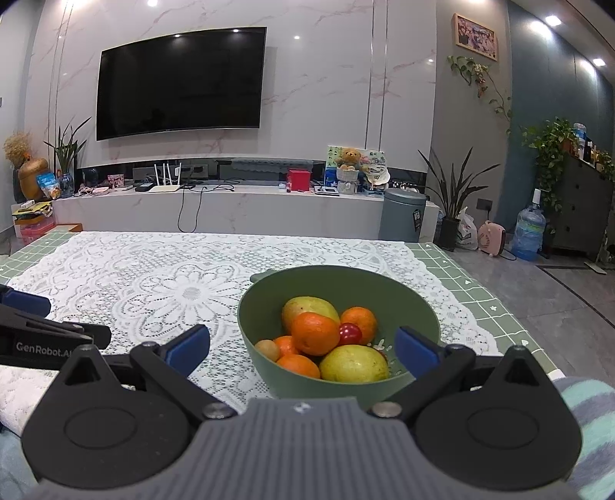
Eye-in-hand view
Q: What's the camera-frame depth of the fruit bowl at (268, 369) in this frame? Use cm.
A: 21 centimetres
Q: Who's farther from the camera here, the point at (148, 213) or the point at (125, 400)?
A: the point at (148, 213)
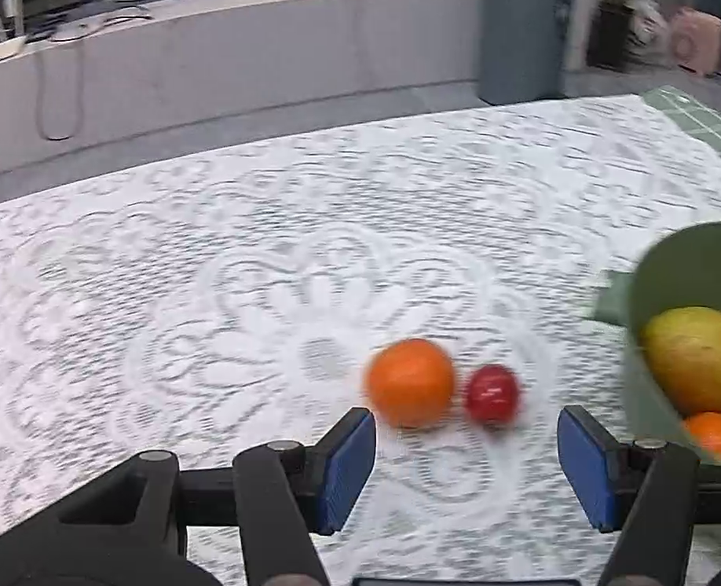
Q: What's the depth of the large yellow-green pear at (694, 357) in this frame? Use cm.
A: 25 centimetres
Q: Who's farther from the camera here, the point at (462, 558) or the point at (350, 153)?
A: the point at (350, 153)
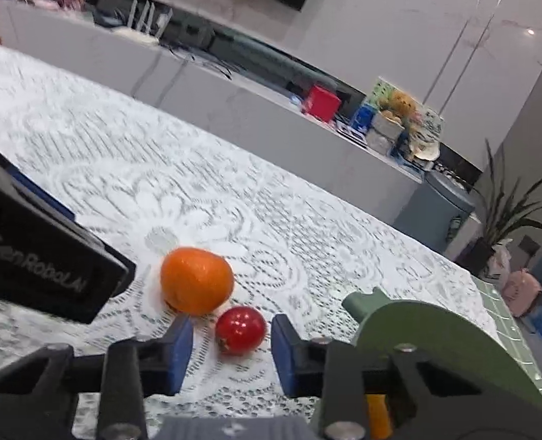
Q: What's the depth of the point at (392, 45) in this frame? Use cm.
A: 158 centimetres
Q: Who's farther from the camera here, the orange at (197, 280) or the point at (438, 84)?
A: the point at (438, 84)
